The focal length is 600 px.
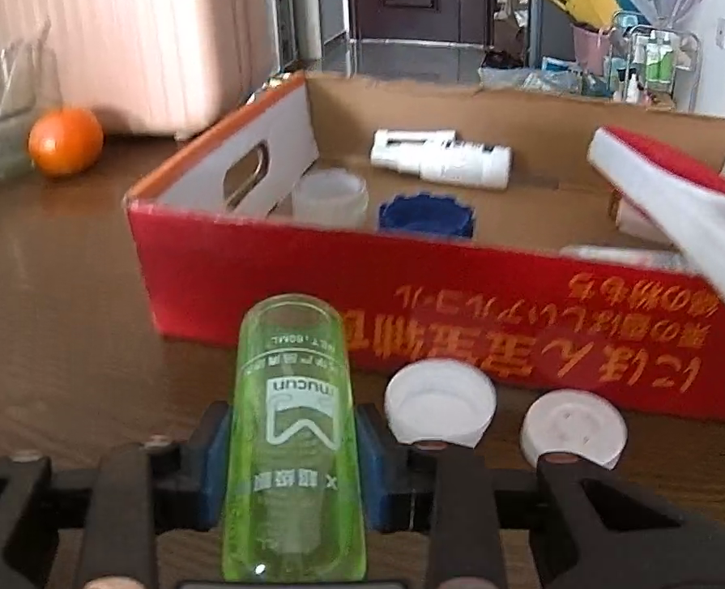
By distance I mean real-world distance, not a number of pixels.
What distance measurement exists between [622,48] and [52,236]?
6.448 feet

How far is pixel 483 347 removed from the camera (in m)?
0.23

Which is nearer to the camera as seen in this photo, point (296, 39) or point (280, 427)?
point (280, 427)

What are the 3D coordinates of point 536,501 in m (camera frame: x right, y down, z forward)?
(0.028, 0.032, 0.088)

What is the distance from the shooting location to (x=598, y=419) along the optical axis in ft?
0.72

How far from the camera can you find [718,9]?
57.10 inches

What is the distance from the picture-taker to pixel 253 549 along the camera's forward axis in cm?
10.4

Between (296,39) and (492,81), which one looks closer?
(492,81)

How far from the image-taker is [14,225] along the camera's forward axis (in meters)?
0.38

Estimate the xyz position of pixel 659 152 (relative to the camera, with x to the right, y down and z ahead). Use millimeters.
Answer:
(156, -71, 280)

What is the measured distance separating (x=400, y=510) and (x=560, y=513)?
29mm

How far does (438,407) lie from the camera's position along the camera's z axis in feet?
0.71

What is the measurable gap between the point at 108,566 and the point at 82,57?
516 millimetres

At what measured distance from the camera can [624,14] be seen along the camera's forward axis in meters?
1.93

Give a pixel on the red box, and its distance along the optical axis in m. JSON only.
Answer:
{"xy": [454, 329], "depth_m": 0.229}

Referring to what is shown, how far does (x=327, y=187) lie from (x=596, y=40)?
2.33 metres

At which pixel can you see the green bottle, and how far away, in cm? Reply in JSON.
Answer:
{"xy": [296, 442], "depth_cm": 12.0}

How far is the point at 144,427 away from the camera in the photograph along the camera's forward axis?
0.754 ft

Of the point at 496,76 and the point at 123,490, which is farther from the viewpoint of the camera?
the point at 496,76
